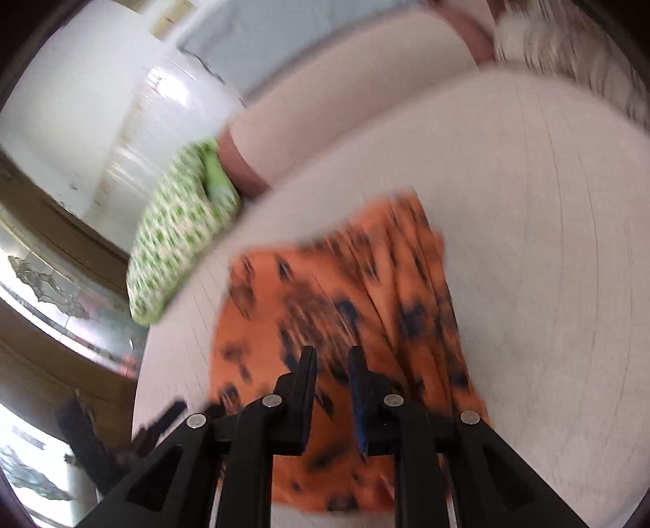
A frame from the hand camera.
From the camera's point of view, is the surface at (x=401, y=114) more than 71 cm away? (yes/no) Answer: no
Is the surface at (x=118, y=243) or the surface at (x=292, y=356) the nearer one? Use a full sentence. Answer: Comparing the surface at (x=118, y=243) and the surface at (x=292, y=356), the smaller distance from the camera belongs to the surface at (x=292, y=356).
What's the range from the camera to the surface at (x=258, y=265) (cm)? A rough figure will do. Use a full sentence. Answer: The depth of the surface at (x=258, y=265) is 26 cm.
Which is further into the scene, the surface at (x=331, y=198) or the surface at (x=469, y=143)? Use a full sentence. Answer: Of the surface at (x=331, y=198) and the surface at (x=469, y=143), the one sitting further away is the surface at (x=331, y=198).
Work out how far the surface at (x=300, y=274) is from the camera's viewpoint. Report lengths in cm. A rough figure will do. Use a full sentence. Answer: In camera coordinates, the surface at (x=300, y=274) has a depth of 21 cm.
